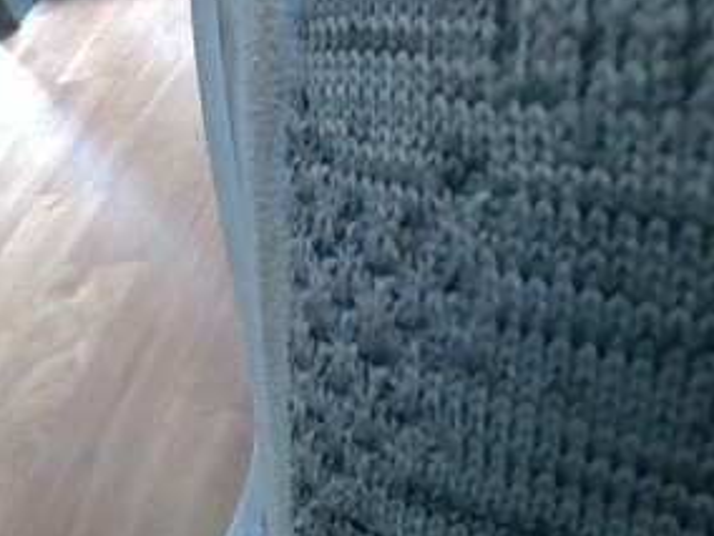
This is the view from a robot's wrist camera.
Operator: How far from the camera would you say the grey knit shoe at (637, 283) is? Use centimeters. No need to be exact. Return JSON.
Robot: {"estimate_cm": 6}
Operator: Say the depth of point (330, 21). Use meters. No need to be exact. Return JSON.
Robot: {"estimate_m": 0.08}
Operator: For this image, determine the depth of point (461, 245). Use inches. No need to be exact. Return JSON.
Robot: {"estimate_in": 3}
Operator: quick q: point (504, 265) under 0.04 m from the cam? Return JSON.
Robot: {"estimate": false}
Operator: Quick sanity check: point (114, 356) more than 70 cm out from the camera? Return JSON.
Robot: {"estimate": true}
